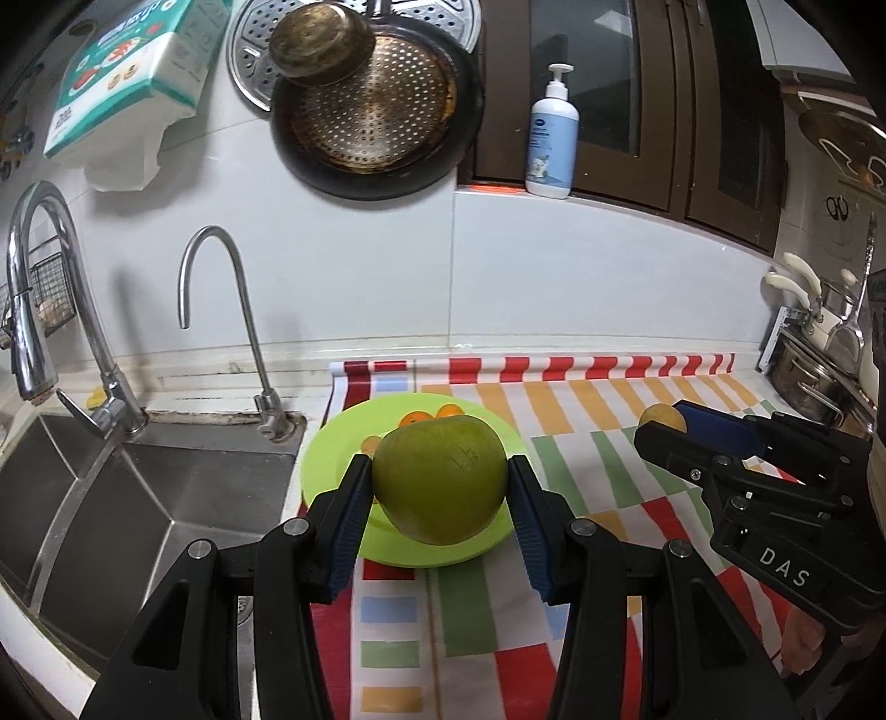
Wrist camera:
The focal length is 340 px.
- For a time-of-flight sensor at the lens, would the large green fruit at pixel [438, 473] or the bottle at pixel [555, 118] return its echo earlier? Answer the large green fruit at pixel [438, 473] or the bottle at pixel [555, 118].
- The large green fruit
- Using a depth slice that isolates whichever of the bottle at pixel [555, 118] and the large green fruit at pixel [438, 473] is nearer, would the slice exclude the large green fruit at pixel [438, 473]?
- No
